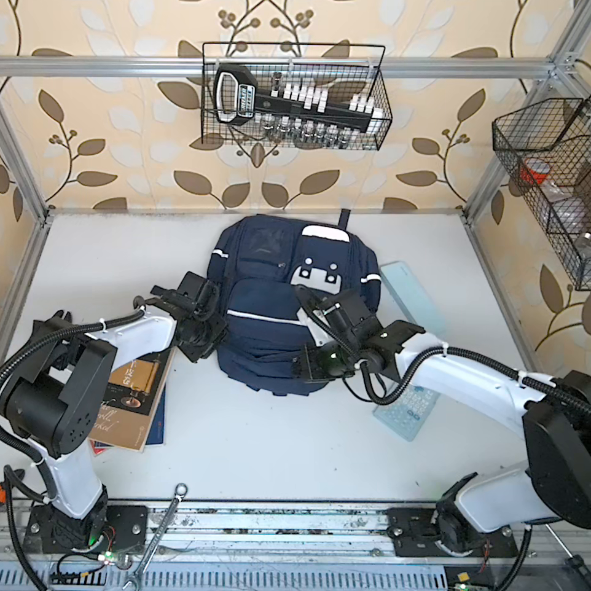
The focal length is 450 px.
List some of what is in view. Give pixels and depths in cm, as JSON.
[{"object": "dark blue book", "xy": [157, 427], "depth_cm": 85.1}]
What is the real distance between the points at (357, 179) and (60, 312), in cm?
80.5
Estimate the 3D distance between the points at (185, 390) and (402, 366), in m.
0.462
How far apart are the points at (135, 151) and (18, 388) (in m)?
0.743
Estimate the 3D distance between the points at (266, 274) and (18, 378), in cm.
63.1
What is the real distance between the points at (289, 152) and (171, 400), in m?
0.647
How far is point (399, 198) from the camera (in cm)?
122.7
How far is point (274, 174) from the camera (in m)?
1.178
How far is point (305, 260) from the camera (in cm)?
104.7
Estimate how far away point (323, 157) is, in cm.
113.6
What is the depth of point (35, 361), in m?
0.506
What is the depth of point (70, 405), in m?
0.482
